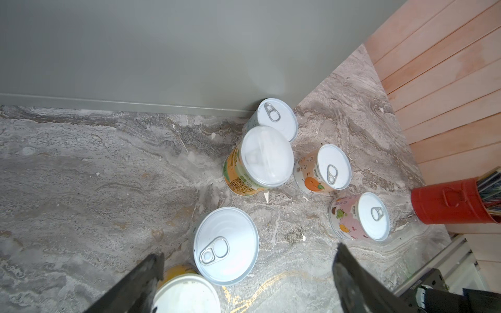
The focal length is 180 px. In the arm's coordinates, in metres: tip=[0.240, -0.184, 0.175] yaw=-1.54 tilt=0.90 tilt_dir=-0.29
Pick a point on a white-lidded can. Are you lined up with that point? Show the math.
White-lidded can: at (187, 295)
Spot straight below the gripper: (206, 249)
Gap right in the image: about -0.017 m
Gap up in the image: about -0.033 m
Image right, in the arm's axes = (cos(yaw), sin(yaw)) = (cos(-1.54), sin(-1.54)) = (0.031, -1.000)
Image up, in the arm's axes = (-sin(yaw), cos(yaw)) = (1.000, 0.031)
Move = gap right * image right + gap up * image up = -0.017 * (0.031, -1.000) + (-0.033) * (1.000, 0.031) = (-0.034, 0.016) m
New position = tip + move = (0.240, -0.184) + (-0.034, 0.016) = (0.206, -0.168) m
Distance to move = sqrt((-0.034)^2 + 0.016^2) = 0.038 m
Lined up (within 0.02 m)? 0.038 >= 0.02, so no
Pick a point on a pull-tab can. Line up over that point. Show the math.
Pull-tab can: at (226, 245)
Spot straight below the gripper: (206, 249)
Gap right in the image: about 0.022 m
Gap up in the image: about 0.002 m
Image right, in the arm's axes = (cos(yaw), sin(yaw)) = (cos(-1.54), sin(-1.54)) = (0.031, -1.000)
Image up, in the arm's axes = (-sin(yaw), cos(yaw)) = (1.000, 0.031)
Move = gap right * image right + gap up * image up = 0.022 * (0.031, -1.000) + 0.002 * (1.000, 0.031) = (0.003, -0.022) m
New position = tip + move = (0.240, -0.184) + (0.003, -0.022) = (0.243, -0.206) m
Distance to move = sqrt(0.003^2 + (-0.022)^2) = 0.022 m
Lined up already (within 0.02 m)? 0.022 >= 0.02, so no
